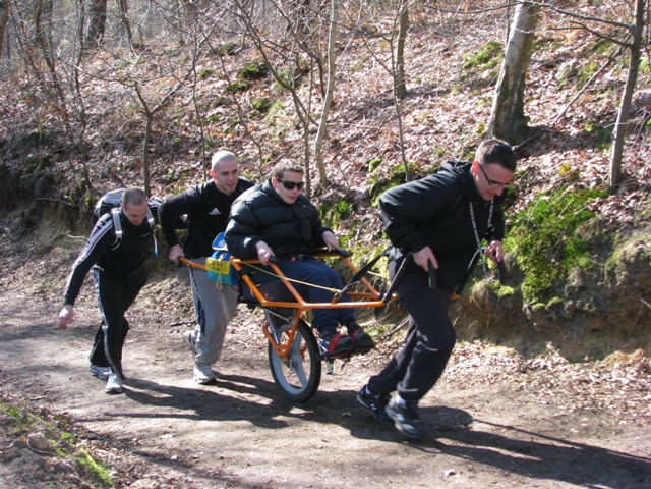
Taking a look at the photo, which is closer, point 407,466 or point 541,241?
point 407,466

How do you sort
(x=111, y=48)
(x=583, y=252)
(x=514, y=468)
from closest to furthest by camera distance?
(x=514, y=468) → (x=583, y=252) → (x=111, y=48)

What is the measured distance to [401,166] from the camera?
30.5 feet

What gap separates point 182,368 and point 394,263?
3625 millimetres

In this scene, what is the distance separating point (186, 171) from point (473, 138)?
18.9 feet

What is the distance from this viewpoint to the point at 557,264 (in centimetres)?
666

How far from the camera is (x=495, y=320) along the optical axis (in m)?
6.91

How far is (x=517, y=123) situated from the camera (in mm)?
8531

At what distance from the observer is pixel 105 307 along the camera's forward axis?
6605 millimetres

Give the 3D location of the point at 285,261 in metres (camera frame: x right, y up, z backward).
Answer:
(-0.35, -0.15, -5.75)

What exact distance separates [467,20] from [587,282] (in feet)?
27.8

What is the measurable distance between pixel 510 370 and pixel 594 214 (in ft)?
6.11

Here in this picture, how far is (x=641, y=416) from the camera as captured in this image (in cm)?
508

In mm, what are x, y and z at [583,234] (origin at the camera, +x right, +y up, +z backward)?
(2622, 98, -6664)

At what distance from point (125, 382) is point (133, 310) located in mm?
3687

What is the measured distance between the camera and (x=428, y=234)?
4.83 m

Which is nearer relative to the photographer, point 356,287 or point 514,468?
point 514,468

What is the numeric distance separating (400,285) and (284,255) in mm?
1265

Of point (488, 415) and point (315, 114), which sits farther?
point (315, 114)

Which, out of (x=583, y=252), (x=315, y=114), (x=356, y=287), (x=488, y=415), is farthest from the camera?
(x=315, y=114)

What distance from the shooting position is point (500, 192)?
4.61 metres

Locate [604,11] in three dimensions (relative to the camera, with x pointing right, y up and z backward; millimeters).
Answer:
(4523, 3765, -10617)

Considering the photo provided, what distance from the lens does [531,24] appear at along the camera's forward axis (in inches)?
326
